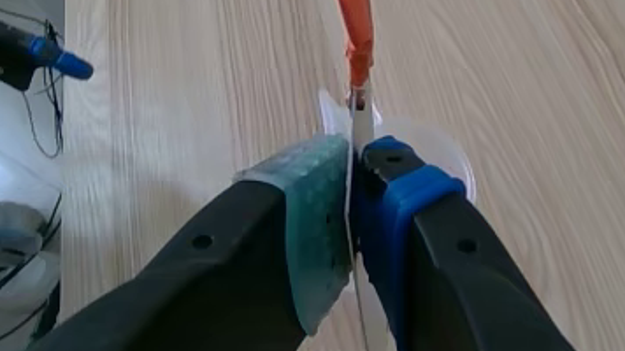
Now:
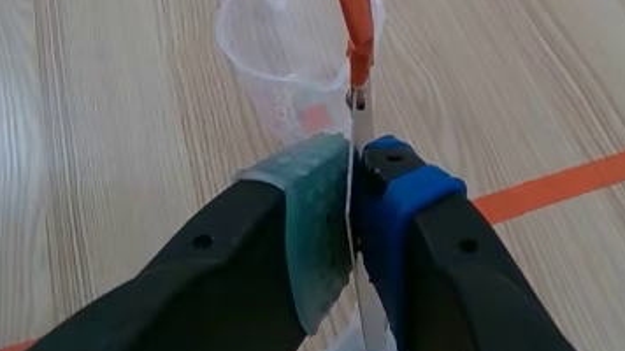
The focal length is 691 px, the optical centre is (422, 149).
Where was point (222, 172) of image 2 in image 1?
hidden
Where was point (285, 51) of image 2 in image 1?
hidden
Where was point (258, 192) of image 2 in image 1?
on the gripper
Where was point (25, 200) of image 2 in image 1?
out of view
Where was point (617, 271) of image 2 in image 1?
out of view
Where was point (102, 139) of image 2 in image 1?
hidden
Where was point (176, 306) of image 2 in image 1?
on the gripper
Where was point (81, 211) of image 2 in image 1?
out of view
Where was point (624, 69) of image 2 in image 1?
out of view
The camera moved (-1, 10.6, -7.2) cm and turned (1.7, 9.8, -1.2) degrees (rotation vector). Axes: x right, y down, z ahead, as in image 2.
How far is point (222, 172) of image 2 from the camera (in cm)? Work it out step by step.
In image 1: hidden, so can't triangulate
Estimated depth ≈ 44.0 cm
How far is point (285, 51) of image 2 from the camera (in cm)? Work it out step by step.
In image 1: hidden, so can't triangulate
Estimated depth ≈ 48.8 cm
